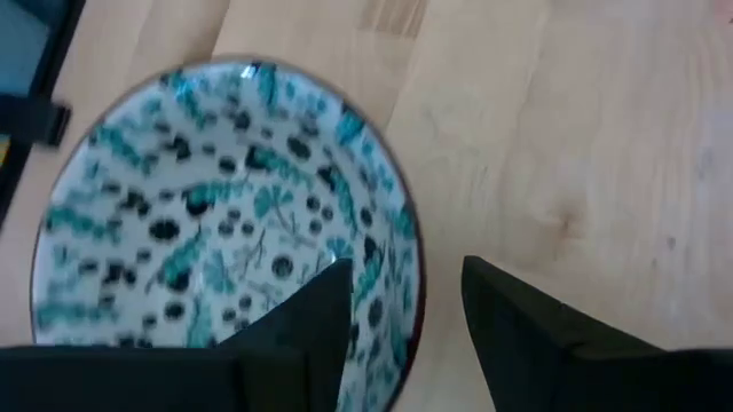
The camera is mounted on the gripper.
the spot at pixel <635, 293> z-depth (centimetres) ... 12.0
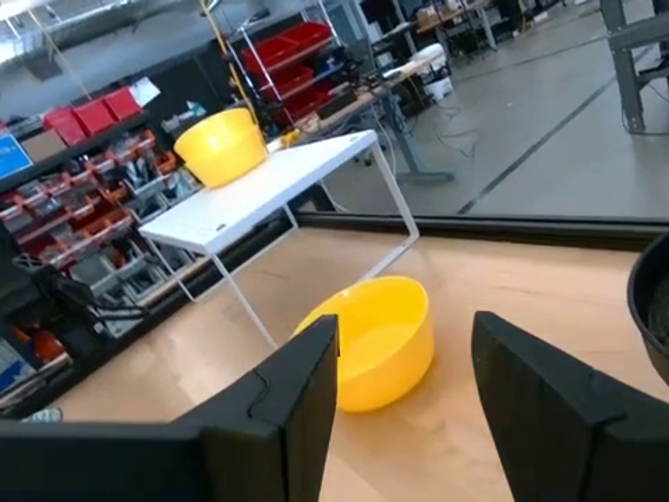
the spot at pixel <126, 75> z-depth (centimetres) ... 401.6
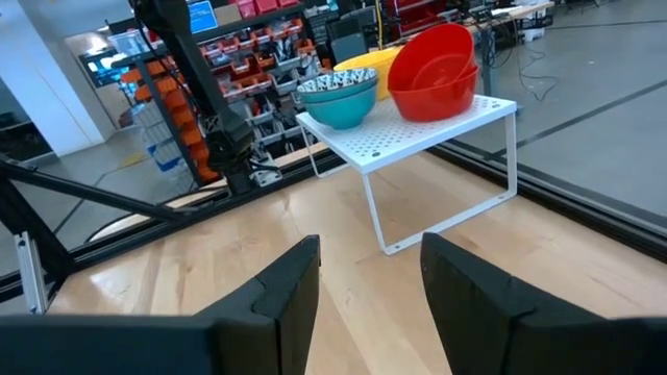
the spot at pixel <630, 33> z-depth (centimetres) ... 379.8
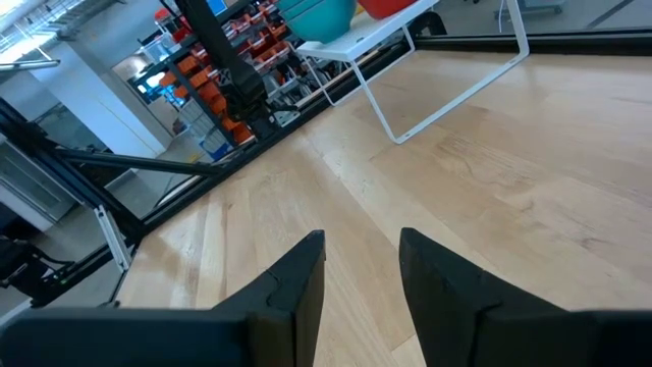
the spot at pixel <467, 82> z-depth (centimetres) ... 46.3
